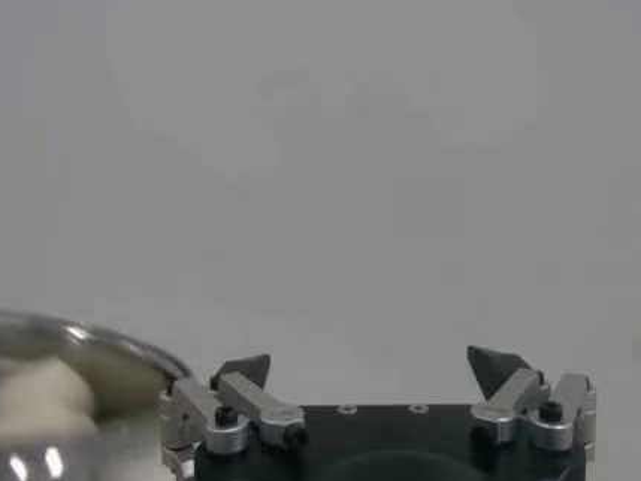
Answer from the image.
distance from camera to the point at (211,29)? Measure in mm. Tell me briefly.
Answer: The camera sees the point at (211,29) at a depth of 736 millimeters.
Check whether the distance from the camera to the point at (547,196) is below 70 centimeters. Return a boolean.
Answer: True
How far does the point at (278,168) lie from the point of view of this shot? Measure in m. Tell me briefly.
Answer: The z-distance from the camera to the point at (278,168) is 0.671 meters.
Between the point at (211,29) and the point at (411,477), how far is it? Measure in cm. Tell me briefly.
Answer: The distance separating the point at (411,477) and the point at (211,29) is roughly 73.7 centimeters.
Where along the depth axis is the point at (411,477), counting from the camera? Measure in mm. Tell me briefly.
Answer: The camera is separated from the point at (411,477) by 125 millimeters.
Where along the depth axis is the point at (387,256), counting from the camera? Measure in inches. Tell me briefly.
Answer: The range from the camera to the point at (387,256) is 22.8 inches.
